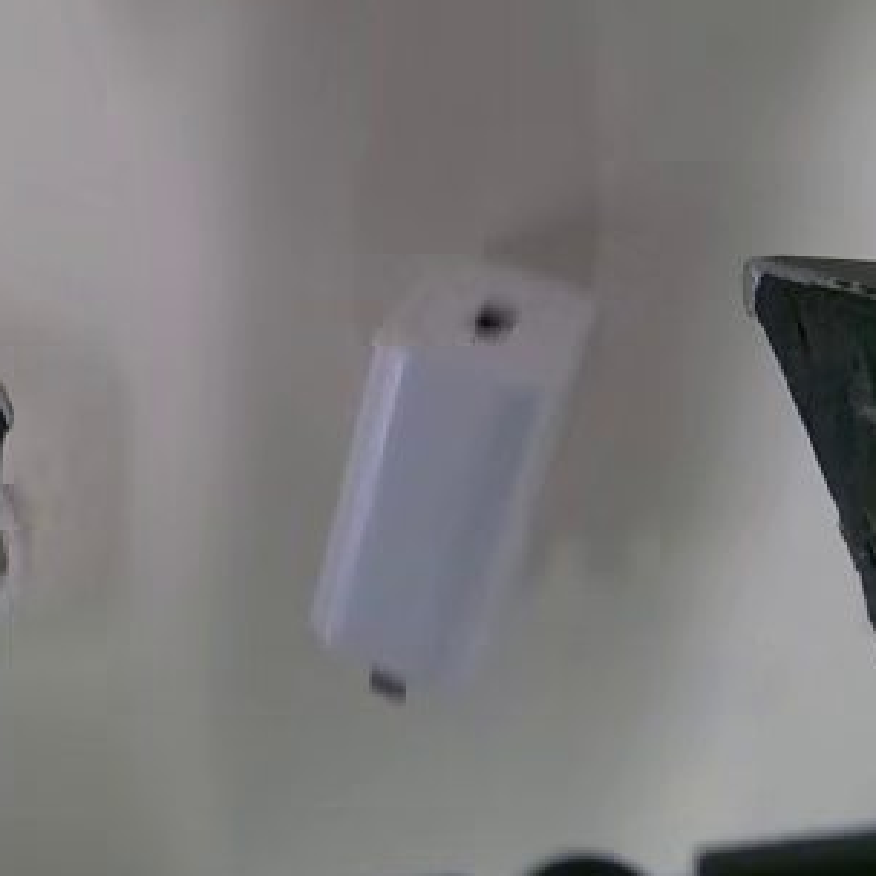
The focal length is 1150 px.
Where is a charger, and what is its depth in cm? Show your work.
Position in the image: (450, 476)
Opposite edges: (354, 449), (533, 502)
Span in pixels = √((533 - 354)² + (502 - 449)²) = 187 px
Real span ≈ 2.2 cm
Distance = focal length × real span / span in pixels = 1150 × 2.2 / 187 = 13.5 cm
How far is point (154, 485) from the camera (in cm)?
19.7
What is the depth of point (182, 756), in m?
0.21
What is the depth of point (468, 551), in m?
0.14
